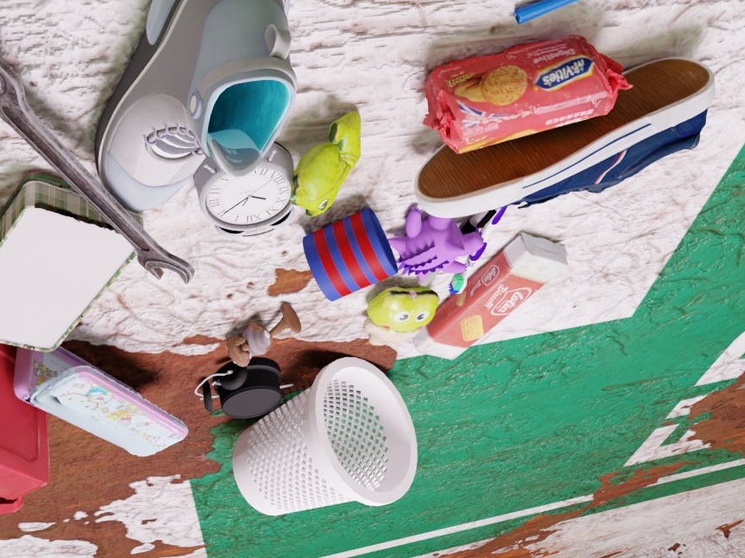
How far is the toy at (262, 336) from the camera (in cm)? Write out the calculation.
Edges: (229, 357), (296, 313)
Real size across the line of sight: about 9.5 cm
Apparent size = sqrt((296 - 229)^2 + (357 - 313)^2) = 80 px
Focal length: about 780 px
Distance from the camera = focal length * real size / apparent size = 780 * 9.5 / 80 = 92.6 cm
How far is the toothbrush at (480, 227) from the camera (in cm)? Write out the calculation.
Edges: (501, 206), (454, 294)
Real size across the line of sight: about 11.7 cm
Apparent size = sqrt((501 - 454)^2 + (294 - 206)^2) = 100 px
Distance from the camera = focal length * real size / apparent size = 780 * 11.7 / 100 = 91.3 cm
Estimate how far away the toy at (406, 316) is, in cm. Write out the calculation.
Edges: (366, 310), (436, 310)
Real size across the line of sight: about 8.7 cm
Apparent size = 436 - 366 = 70 px
Distance from the camera = focal length * real size / apparent size = 780 * 8.7 / 70 = 96.9 cm
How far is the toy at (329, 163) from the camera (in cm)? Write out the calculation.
Edges: (358, 111), (300, 207)
Real size across the line of sight: about 10.1 cm
Apparent size = sqrt((358 - 300)^2 + (207 - 111)^2) = 112 px
Distance from the camera = focal length * real size / apparent size = 780 * 10.1 / 112 = 70.3 cm
